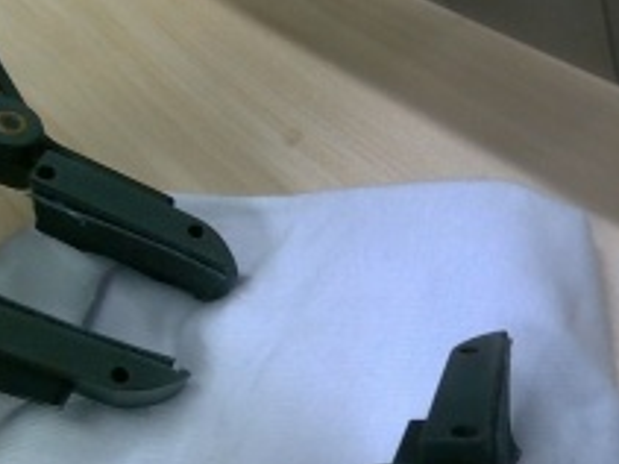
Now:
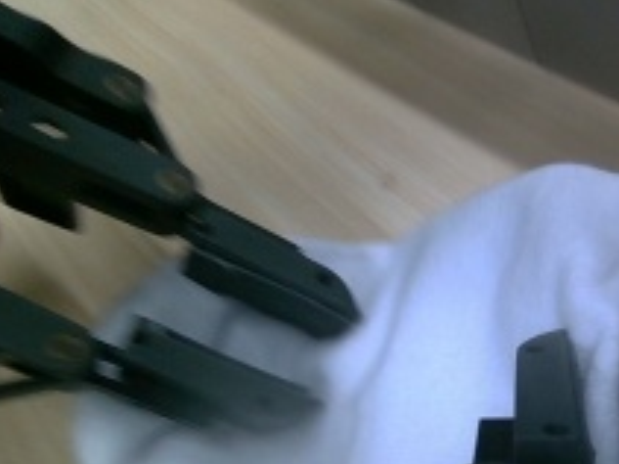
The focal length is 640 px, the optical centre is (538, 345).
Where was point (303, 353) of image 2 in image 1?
[187, 318]
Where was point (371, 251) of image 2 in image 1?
[263, 207]
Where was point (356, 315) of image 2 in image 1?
[239, 274]
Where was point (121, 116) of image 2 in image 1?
out of view
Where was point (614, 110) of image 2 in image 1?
[529, 54]
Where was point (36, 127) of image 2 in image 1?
out of view
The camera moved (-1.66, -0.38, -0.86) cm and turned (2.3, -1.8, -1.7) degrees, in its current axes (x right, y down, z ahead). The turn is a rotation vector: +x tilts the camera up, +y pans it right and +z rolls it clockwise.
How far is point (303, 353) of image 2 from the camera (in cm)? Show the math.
Same point in image 1: (187, 318)
Lens distortion: small
Without the rotation = (187, 318) rotated by (-2.3, 1.8, 1.7) degrees = (214, 334)
Shift in x = 214 − 303 = -89 px
Pixels from centre = 214 − 538 = -324 px
Depth = (focal length × move right − pixels from centre × move ahead) / shift = (640 × (-1.66) − (-324) × (-0.86)) / (-89) = (-1062.4 − 278.64) / (-89) = -1341.04 / (-89) = 15.1 cm
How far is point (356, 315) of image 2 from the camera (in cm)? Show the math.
Same point in image 1: (239, 274)
Lens distortion: small
Without the rotation = (239, 274) rotated by (-2.3, 1.8, 1.7) degrees = (266, 292)
Shift in x = 266 − 356 = -90 px
Pixels from centre = 266 − 538 = -272 px
Depth = (focal length × move right − pixels from centre × move ahead) / shift = (640 × (-1.66) − (-272) × (-0.86)) / (-90) = (-1062.4 − 233.92) / (-90) = -1296.32 / (-90) = 14.4 cm
